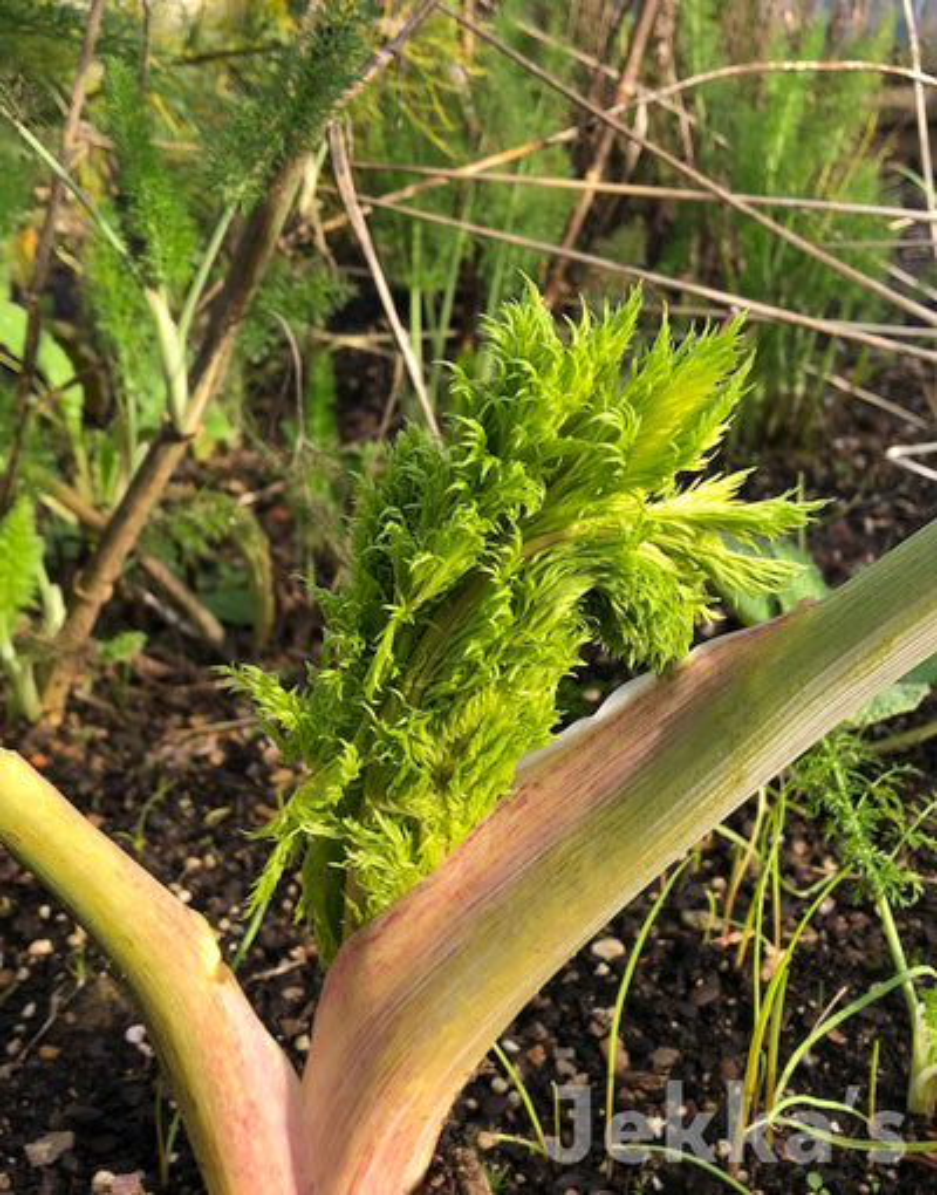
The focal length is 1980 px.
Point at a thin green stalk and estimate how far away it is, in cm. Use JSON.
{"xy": [767, 1018], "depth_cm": 59.9}
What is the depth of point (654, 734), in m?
0.532
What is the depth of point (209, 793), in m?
0.788
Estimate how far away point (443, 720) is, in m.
0.528
